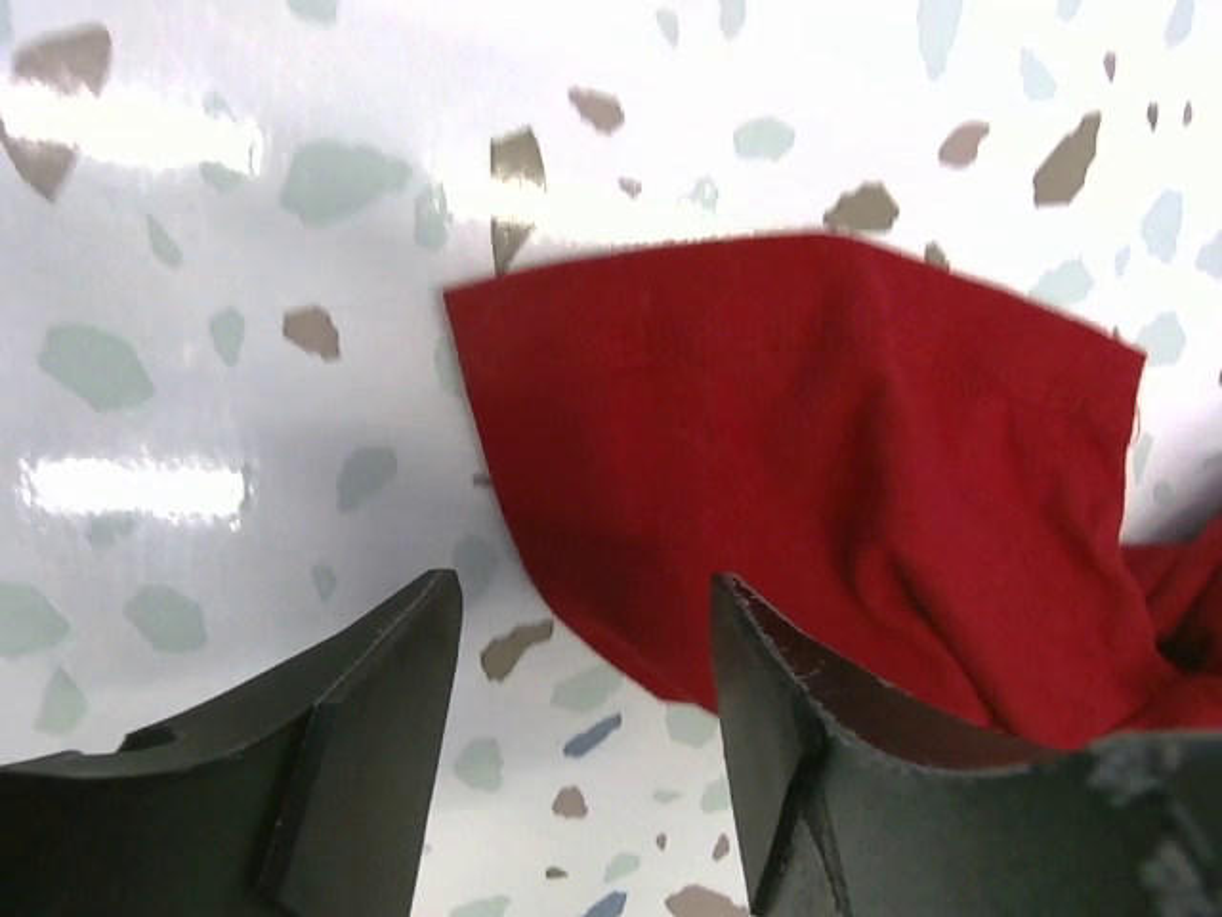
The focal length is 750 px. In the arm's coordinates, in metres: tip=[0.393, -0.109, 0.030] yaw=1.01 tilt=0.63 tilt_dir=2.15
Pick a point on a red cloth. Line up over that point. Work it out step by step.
Red cloth: at (837, 421)
Where the gripper would land: (563, 557)
Offset right in the picture ≈ 0.063 m
Offset up in the picture ≈ 0.027 m
Picture right, in the arm's axes = (cos(yaw), sin(yaw)) = (cos(1.01), sin(1.01)) = (0.532, 0.847)
Picture up, in the arm's axes = (-sin(yaw), cos(yaw)) = (-0.847, 0.532)
Move = offset right · picture right + offset up · picture up = 0.063 · (0.532, 0.847) + 0.027 · (-0.847, 0.532) = (0.011, 0.068) m
Target = tip + move = (0.393, -0.109) + (0.011, 0.068) = (0.404, -0.041) m
Distance to move = √(0.011² + 0.068²) = 0.069 m
Lined up already (within 0.02 m)? 0.069 ≥ 0.02, so no
